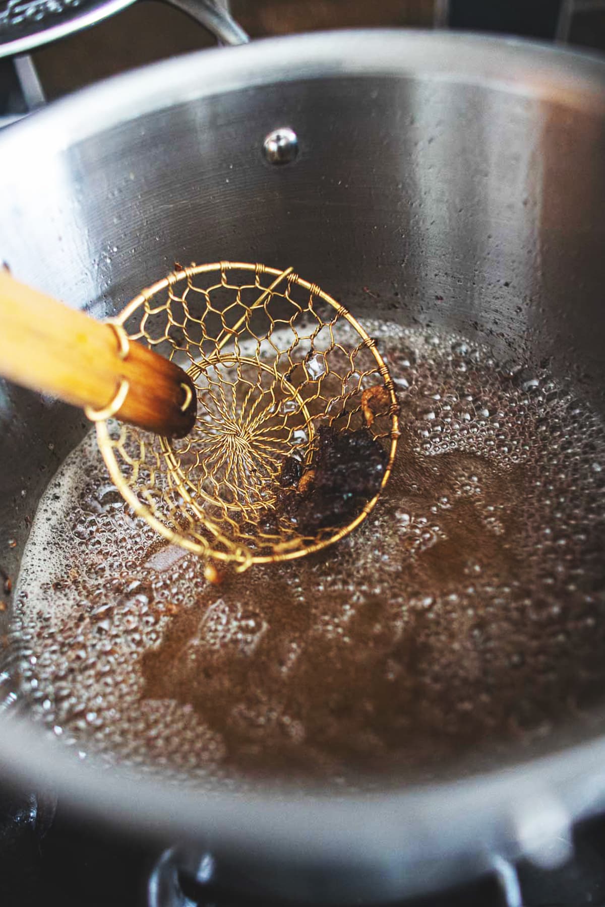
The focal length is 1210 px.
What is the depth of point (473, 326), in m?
0.498
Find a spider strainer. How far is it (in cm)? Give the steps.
Location: (248, 408)
Edge pixels: (205, 555), (289, 269)
Size in the image = sqrt((289 - 205)^2 + (555 - 269)^2) = 298 px
Real size: about 11.9 cm
Distance = focal length * real size / size in the image = 1210 * 11.9 / 298 = 48.3 cm
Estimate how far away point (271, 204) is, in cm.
48.0
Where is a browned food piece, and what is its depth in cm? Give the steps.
Location: (336, 480)
Edge pixels: (296, 528), (372, 437)
Size in the image = sqrt((372 - 296)^2 + (528 - 437)^2) = 119 px
Real size: about 4.3 cm
Distance = focal length * real size / size in the image = 1210 * 4.3 / 119 = 43.7 cm
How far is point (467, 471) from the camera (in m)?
0.462
